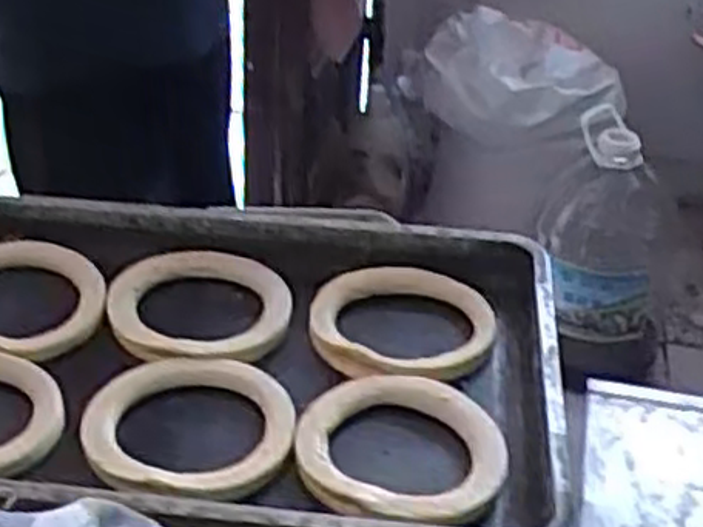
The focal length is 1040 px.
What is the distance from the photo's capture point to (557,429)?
84.8 cm

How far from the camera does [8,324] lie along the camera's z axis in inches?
40.50

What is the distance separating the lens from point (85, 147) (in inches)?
67.83

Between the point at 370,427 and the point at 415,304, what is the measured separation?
208mm

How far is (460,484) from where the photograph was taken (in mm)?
824

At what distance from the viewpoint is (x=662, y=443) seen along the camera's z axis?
78.4 cm

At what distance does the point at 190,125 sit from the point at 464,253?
2.130 ft

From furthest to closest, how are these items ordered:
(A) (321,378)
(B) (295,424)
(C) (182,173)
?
(C) (182,173) → (A) (321,378) → (B) (295,424)

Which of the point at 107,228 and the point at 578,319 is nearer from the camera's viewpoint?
the point at 107,228

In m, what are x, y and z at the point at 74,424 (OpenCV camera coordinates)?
(-0.232, 0.135, 0.883)

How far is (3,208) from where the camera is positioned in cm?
119.2

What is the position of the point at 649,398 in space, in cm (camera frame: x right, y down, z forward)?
(23.9, 10.8, 83.1)

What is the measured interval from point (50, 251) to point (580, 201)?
1.743 metres

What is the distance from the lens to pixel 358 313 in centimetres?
107.6

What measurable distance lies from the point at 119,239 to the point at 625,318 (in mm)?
1441

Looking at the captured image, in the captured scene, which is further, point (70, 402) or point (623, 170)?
point (623, 170)

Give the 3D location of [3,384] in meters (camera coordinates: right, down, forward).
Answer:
(-0.306, 0.106, 0.928)

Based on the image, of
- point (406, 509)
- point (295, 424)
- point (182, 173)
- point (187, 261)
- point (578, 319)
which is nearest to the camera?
point (406, 509)

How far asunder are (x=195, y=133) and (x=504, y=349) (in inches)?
30.18

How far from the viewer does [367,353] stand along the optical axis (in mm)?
963

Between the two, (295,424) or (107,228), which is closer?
(295,424)

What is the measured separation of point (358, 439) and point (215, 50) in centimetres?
80.4

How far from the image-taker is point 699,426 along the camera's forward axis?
2.629 feet
